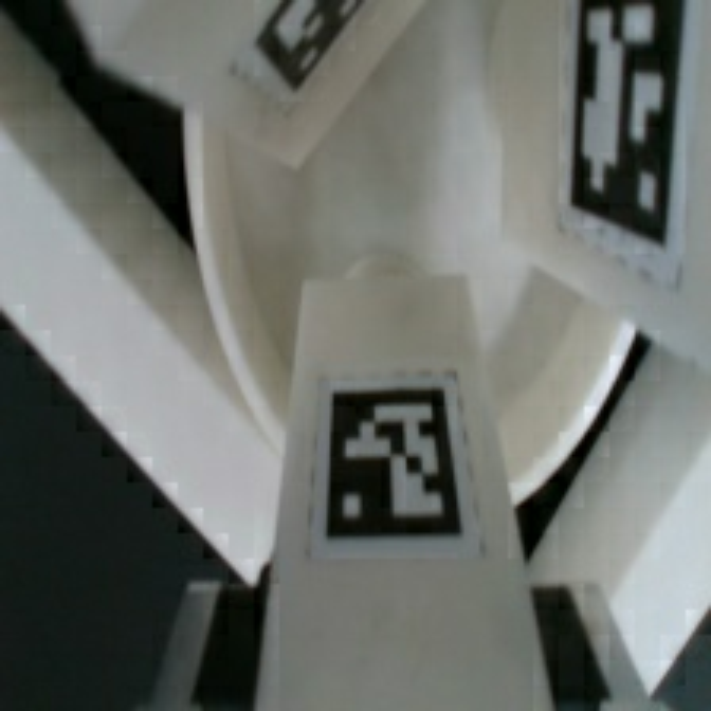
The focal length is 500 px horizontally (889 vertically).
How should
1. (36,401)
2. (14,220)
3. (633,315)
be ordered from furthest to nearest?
1. (36,401)
2. (14,220)
3. (633,315)

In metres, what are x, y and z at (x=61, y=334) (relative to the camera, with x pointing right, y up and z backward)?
(-0.066, 0.002, -0.111)

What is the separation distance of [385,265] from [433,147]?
20 millimetres

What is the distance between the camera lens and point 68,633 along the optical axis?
0.162 m

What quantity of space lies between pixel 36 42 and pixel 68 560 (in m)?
0.086

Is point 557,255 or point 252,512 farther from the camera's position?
point 252,512

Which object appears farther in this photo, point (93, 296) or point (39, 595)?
point (39, 595)

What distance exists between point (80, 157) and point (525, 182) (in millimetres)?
102

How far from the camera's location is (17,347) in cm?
14.4

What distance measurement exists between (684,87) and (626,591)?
8.2 centimetres

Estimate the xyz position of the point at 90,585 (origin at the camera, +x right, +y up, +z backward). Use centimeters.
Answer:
(-8.5, -4.2, -15.8)

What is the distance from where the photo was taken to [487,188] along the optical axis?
0.414ft

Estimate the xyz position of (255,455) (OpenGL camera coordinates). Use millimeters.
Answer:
(-24, -14, -116)

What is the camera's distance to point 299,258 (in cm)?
12.9

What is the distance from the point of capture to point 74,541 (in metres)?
0.155

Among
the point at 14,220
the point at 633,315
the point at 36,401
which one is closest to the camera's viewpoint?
the point at 633,315

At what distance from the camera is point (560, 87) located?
86 mm

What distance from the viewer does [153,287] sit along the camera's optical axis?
4.60 inches

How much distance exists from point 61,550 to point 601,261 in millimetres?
157

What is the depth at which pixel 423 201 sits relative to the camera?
0.127 meters

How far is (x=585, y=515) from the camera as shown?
0.140 metres

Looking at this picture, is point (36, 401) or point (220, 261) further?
point (36, 401)

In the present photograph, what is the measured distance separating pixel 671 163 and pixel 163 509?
13.9cm
